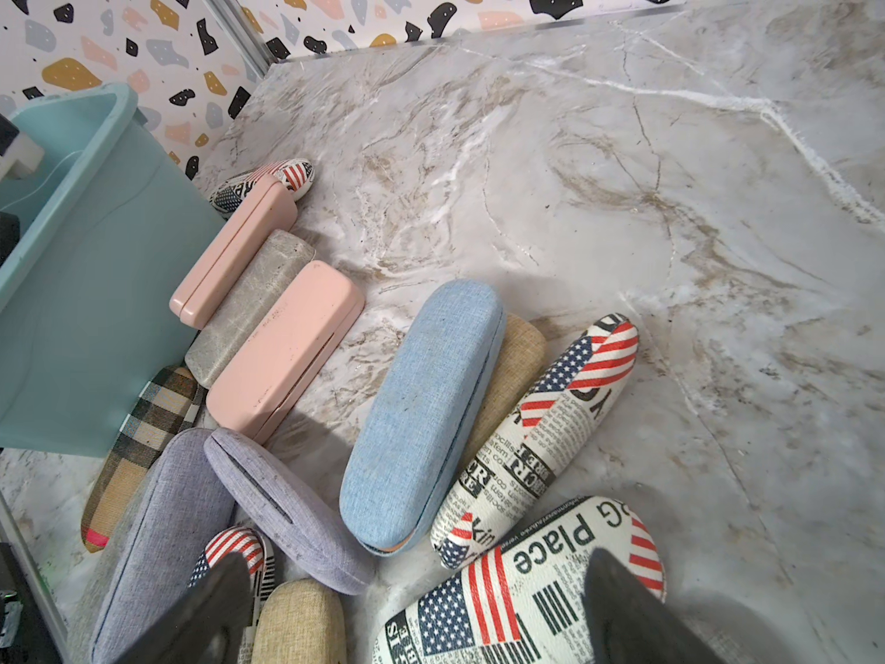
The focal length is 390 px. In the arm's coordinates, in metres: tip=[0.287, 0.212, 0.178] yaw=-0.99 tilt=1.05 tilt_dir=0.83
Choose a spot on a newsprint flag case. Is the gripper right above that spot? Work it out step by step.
Newsprint flag case: pixel (507, 611)
Going straight down, the gripper lands at: (518, 584)
Offset right in the picture ~ -0.007 m
Offset up in the picture ~ -0.011 m
Picture right, in the arm's axes = (cos(yaw), sin(yaw)) = (cos(-0.99), sin(-0.99)) = (0.549, -0.836)
Picture up, in the arm's axes = (-sin(yaw), cos(yaw)) = (0.836, 0.549)
Move = offset right * picture right + offset up * picture up = -0.007 * (0.549, -0.836) + (-0.011) * (0.836, 0.549) = (-0.013, 0.000) m
New position = tip + move = (0.287, 0.212) + (-0.013, 0.000) = (0.274, 0.212) m
Length of the move = sqrt((-0.013)**2 + 0.000**2) = 0.013 m
Lined up (within 0.02 m)? 0.013 < 0.02, so yes
